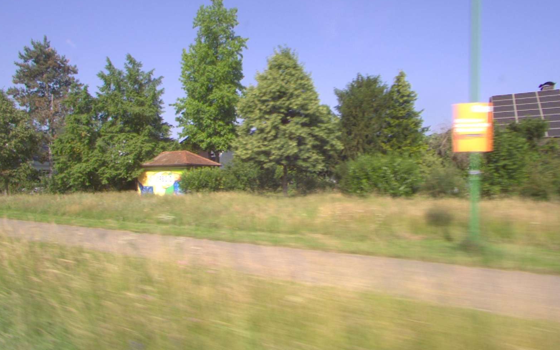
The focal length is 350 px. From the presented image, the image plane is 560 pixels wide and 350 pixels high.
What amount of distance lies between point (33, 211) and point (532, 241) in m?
18.2

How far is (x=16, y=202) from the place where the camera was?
17731 mm

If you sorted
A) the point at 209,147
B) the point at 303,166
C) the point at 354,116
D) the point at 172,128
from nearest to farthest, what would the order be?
the point at 303,166, the point at 354,116, the point at 172,128, the point at 209,147

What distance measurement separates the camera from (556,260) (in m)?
5.82

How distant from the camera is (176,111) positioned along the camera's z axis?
34735 mm

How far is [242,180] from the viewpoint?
28.1 m

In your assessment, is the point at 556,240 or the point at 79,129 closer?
the point at 556,240

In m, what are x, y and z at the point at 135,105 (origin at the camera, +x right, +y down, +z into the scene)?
(-12.57, -5.80, 30.67)

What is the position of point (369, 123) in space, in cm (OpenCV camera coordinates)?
(645, -355, 2534)

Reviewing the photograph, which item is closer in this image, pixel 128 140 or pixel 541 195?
pixel 541 195

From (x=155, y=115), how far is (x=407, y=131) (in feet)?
66.1

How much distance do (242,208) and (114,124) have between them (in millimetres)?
23441

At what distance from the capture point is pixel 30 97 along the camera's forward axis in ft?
131

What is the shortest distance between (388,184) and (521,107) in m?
21.4

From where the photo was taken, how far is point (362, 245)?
7288mm

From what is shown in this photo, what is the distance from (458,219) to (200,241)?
609 cm

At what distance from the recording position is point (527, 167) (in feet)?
63.4

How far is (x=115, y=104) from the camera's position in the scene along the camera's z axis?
93.6 ft

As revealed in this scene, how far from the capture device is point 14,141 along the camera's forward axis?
28.5m

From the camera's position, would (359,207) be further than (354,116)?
No

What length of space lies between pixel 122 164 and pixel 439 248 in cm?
2738

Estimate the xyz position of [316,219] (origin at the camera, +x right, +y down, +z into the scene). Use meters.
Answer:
(0.99, 1.13, 9.35)

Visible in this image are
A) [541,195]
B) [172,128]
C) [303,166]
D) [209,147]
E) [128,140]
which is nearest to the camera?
[541,195]
